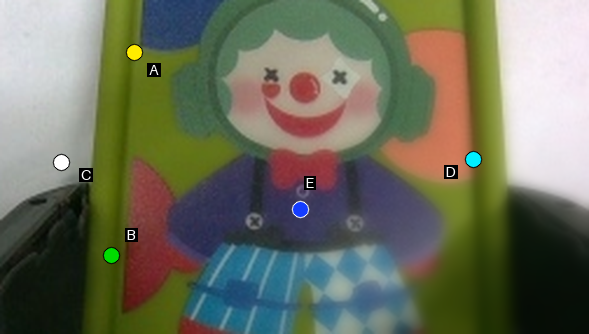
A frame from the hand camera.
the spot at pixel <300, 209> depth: 9 cm
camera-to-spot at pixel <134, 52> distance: 9 cm
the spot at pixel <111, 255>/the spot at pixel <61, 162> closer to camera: the spot at pixel <111, 255>
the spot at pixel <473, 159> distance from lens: 9 cm
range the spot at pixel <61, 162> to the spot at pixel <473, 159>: 8 cm
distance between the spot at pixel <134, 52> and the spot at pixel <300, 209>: 4 cm
